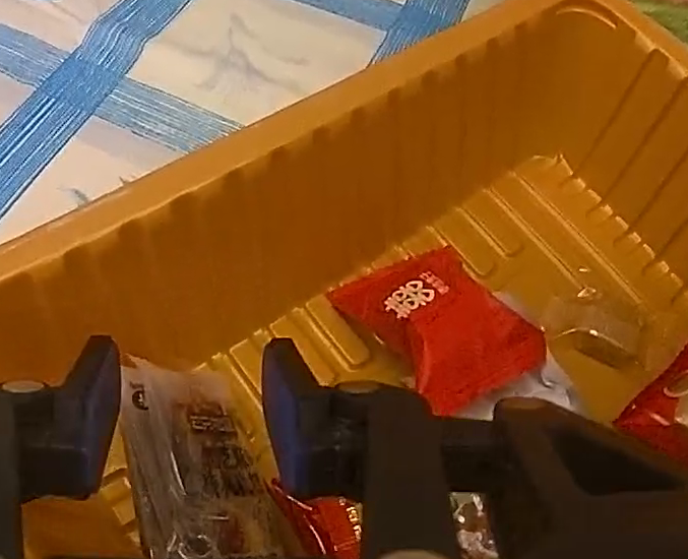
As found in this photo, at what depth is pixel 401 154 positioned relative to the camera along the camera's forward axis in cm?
24.3

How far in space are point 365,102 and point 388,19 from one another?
14.5 centimetres

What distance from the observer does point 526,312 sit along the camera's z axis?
0.26 m

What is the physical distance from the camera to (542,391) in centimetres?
22.6

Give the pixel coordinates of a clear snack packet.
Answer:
(203,451)

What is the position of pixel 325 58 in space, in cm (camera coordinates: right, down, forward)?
(-0.7, -9.6, 32.2)

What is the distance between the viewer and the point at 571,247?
282 millimetres

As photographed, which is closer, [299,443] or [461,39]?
[299,443]

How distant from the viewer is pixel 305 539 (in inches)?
7.81

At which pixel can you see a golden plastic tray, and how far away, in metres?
[315,136], 0.211 metres

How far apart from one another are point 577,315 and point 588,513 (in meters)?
0.19

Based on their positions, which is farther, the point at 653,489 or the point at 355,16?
the point at 355,16

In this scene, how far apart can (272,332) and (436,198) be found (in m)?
0.08

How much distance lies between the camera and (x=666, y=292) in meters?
0.28

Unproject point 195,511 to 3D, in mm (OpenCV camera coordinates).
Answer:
(-34, 57, 177)

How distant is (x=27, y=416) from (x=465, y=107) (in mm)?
193

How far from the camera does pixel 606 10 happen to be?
10.38 inches

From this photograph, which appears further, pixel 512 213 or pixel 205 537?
pixel 512 213

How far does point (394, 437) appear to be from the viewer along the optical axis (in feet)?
0.31
